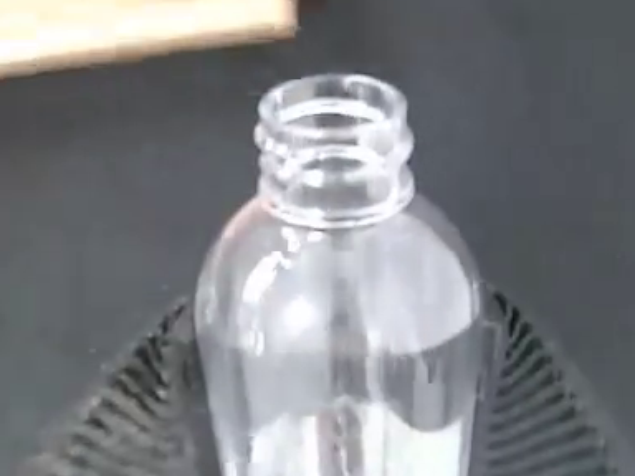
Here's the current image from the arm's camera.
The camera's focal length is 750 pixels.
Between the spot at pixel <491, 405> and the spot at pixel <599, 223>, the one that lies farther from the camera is the spot at pixel <599, 223>.
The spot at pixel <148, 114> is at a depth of 25.6 cm.
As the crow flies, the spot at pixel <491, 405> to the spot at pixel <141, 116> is 18.5 cm.
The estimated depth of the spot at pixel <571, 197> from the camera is 27.0 cm.
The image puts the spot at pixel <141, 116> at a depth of 25.6 cm.
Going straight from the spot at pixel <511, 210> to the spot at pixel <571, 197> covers 2.3 cm.
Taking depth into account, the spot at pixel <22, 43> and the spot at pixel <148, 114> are 6.3 cm apart.
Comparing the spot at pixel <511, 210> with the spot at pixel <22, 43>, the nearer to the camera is the spot at pixel <22, 43>.
